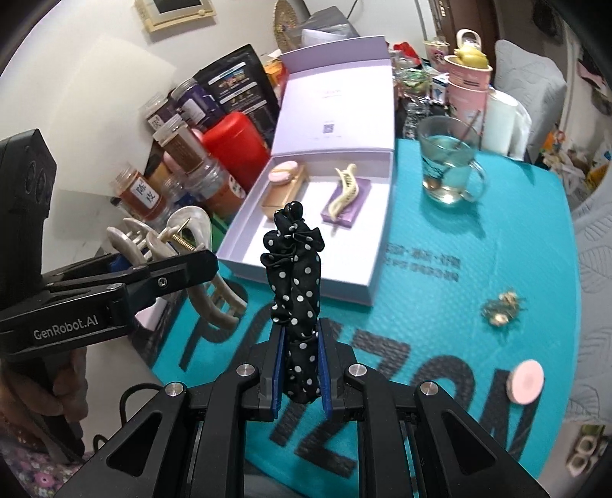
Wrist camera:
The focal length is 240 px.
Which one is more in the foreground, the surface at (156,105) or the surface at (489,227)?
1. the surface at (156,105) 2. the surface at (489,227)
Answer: 2.
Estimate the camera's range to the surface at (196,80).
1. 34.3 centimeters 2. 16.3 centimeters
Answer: 1.
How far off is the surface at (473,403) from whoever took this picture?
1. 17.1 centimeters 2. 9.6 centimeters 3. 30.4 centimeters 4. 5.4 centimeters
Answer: 1.
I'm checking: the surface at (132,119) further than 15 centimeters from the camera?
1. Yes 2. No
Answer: 1.
